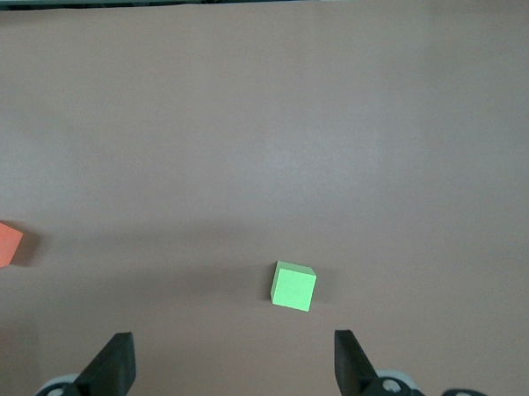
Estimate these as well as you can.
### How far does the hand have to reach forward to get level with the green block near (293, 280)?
Estimated 14.6 in.

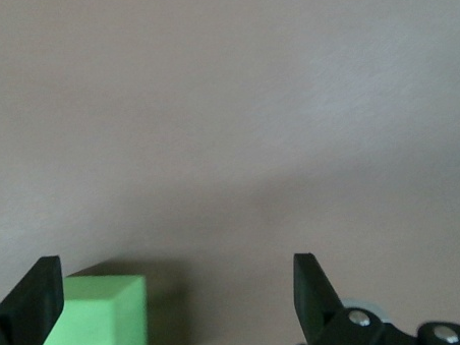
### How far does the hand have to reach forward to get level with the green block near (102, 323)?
Estimated 2.0 in.

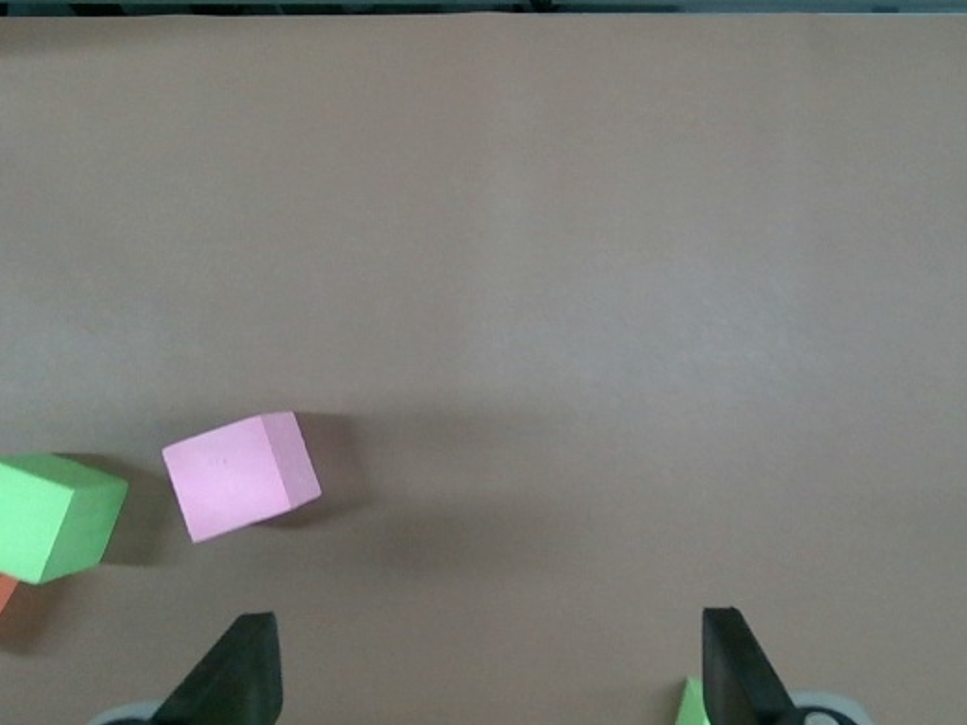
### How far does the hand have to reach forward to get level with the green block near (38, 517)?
Estimated 10.0 in.

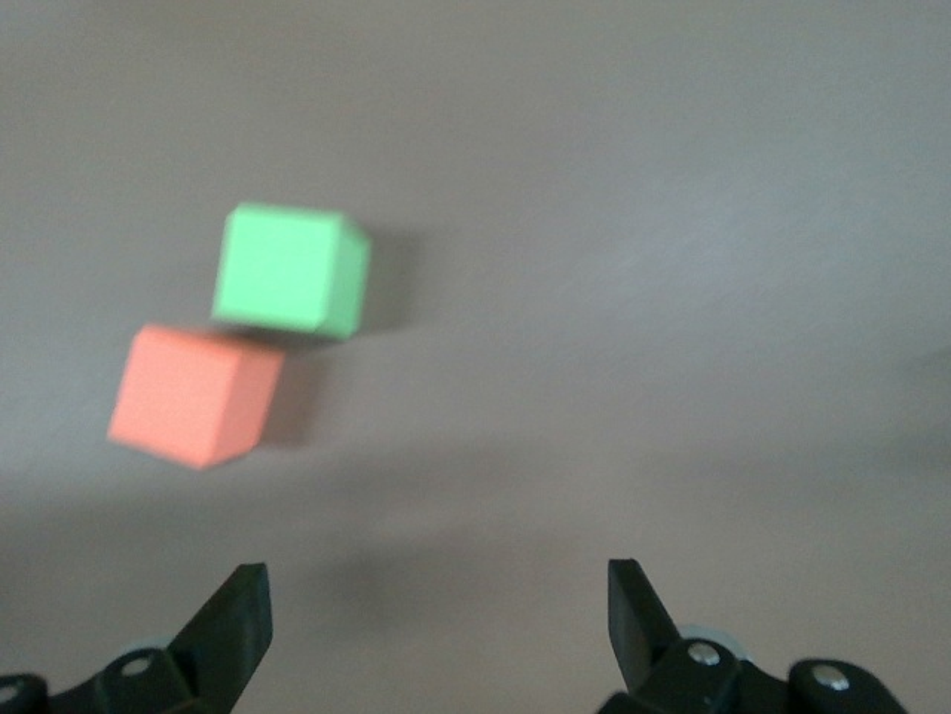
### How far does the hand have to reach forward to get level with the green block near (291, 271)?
Estimated 6.1 in.

